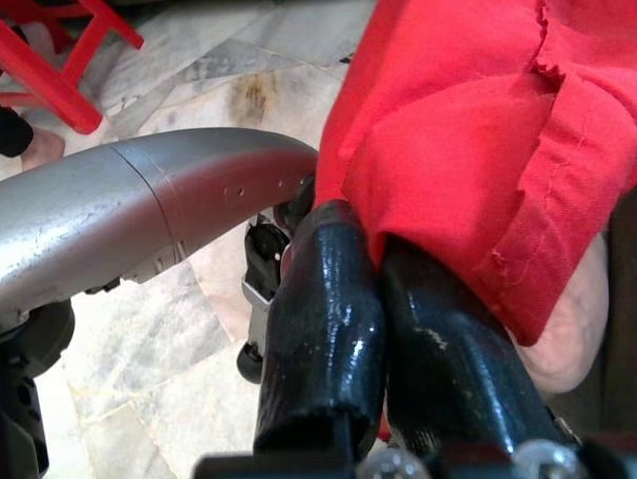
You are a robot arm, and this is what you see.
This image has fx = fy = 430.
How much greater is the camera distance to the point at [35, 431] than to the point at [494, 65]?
About 14.4 cm
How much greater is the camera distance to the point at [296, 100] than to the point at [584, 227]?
About 83.3 cm
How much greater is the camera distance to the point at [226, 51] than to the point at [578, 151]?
About 96.0 cm
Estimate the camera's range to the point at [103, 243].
About 24.7 cm
